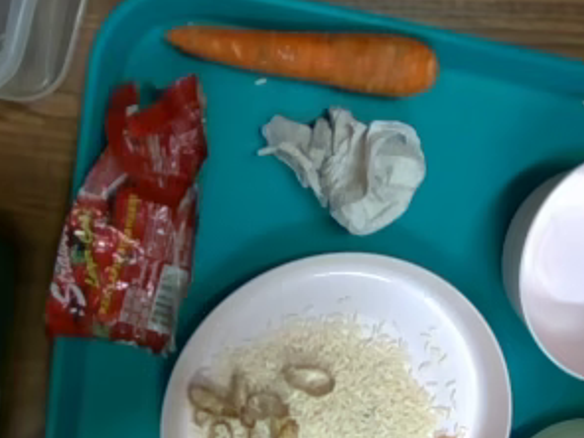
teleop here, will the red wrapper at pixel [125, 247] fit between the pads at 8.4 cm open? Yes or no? Yes
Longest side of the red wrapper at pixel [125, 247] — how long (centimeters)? About 11.1 cm.
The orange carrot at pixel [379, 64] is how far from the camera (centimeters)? 30.1 cm from the camera.
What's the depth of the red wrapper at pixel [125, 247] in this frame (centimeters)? 30.0 cm.
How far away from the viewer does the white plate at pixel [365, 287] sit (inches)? Roughly 13.2 in from the viewpoint.
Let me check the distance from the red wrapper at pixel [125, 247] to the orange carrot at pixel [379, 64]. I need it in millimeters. Just about 147 mm.
